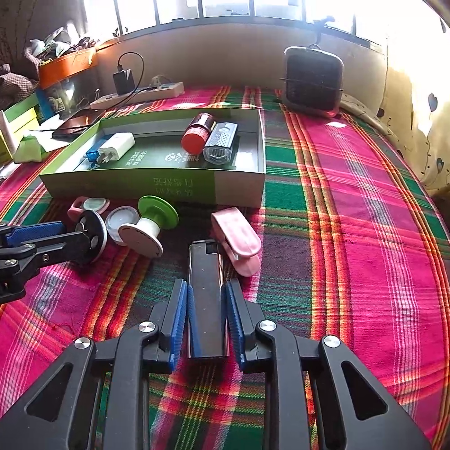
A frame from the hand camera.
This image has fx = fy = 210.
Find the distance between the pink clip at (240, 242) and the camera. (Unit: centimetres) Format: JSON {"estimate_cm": 12.5}
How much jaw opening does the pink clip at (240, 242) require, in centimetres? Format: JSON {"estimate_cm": 2.1}
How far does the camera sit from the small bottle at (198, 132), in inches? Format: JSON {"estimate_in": 8.2}
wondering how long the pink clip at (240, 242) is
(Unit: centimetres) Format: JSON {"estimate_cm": 4.6}
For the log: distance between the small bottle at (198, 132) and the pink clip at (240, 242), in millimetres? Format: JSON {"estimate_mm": 142}
